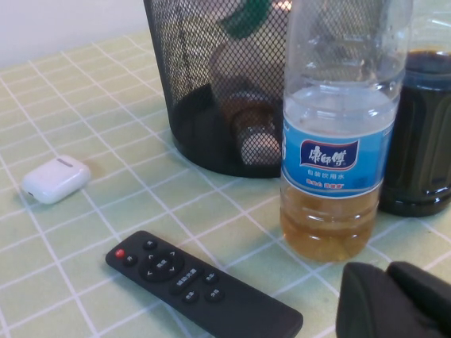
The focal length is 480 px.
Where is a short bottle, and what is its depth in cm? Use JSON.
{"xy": [348, 44], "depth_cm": 24.4}
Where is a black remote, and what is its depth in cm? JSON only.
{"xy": [254, 323], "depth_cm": 28.1}
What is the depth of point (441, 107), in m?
0.30
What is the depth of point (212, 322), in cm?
28.7
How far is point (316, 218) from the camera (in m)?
0.31
